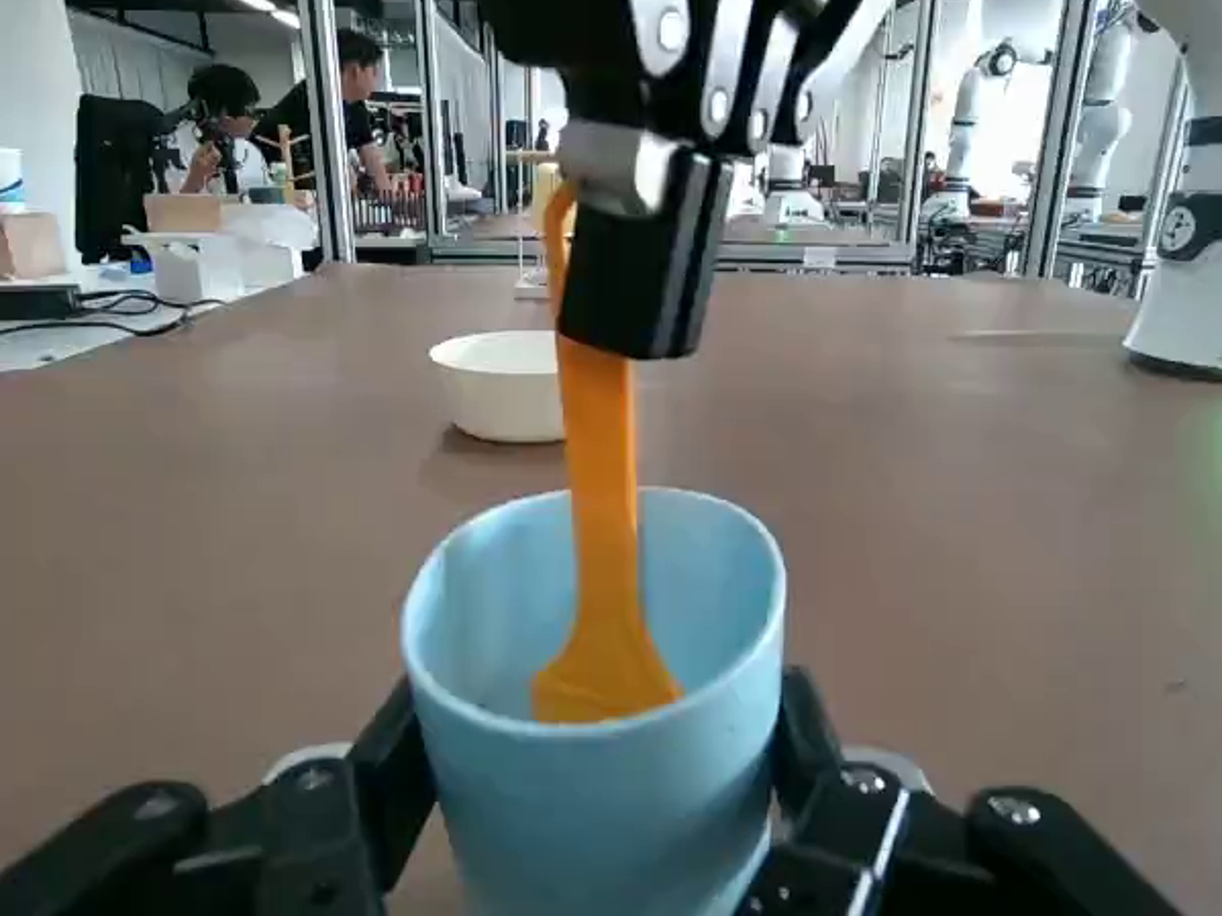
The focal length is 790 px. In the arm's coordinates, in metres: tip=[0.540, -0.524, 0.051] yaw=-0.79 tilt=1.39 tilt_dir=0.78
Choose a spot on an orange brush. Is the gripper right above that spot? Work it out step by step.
Orange brush: pixel (598, 527)
Spot straight below the gripper: (614, 694)
Error right in the picture ~ -0.002 m
Error up in the picture ~ -0.001 m
Picture right, in the arm's axes = (cos(yaw), sin(yaw)) = (cos(-0.79), sin(-0.79)) = (0.704, -0.710)
Picture up, in the arm's axes = (-sin(yaw), cos(yaw)) = (0.710, 0.704)
Move = error right * picture right + error up * picture up = -0.002 * (0.704, -0.710) + (-0.001) * (0.710, 0.704) = (-0.002, 0.001) m
Goal = tip + move = (0.540, -0.524) + (-0.002, 0.001) = (0.538, -0.523) m
Length of the move = sqrt((-0.002)**2 + 0.001**2) = 0.002 m
Lined up (within 0.02 m)? 0.002 < 0.02, so yes
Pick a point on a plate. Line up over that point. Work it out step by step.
Plate: pixel (502, 382)
Spot straight below the gripper: (614, 694)
Error right in the picture ~ -0.083 m
Error up in the picture ~ 0.294 m
Picture right, in the arm's axes = (cos(yaw), sin(yaw)) = (cos(-0.79), sin(-0.79)) = (0.704, -0.710)
Picture up, in the arm's axes = (-sin(yaw), cos(yaw)) = (0.710, 0.704)
Move = error right * picture right + error up * picture up = -0.083 * (0.704, -0.710) + 0.294 * (0.710, 0.704) = (0.150, 0.266) m
Goal = tip + move = (0.540, -0.524) + (0.150, 0.266) = (0.690, -0.258) m
Length of the move = sqrt(0.150**2 + 0.266**2) = 0.305 m
Lined up already (within 0.02 m)? 0.305 >= 0.02, so no
